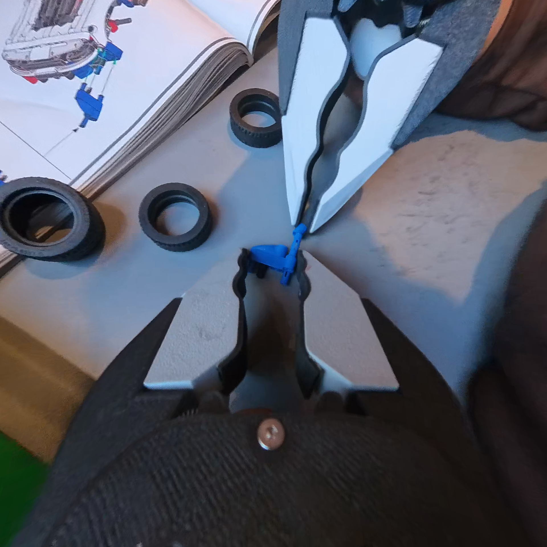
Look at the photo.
Please tell me the depth of the spot at [530, 400] as seen from the camera. Use millimetres. 117 mm
How far away from the viewer does the spot at [53, 446] sit? Use millimetres. 117 mm
does the spot at [236, 116] sit further than 100 mm away from the lens yes
What is the true 3D distance from the spot at [125, 93] to the spot at [542, 523]? Use millimetres. 350 mm
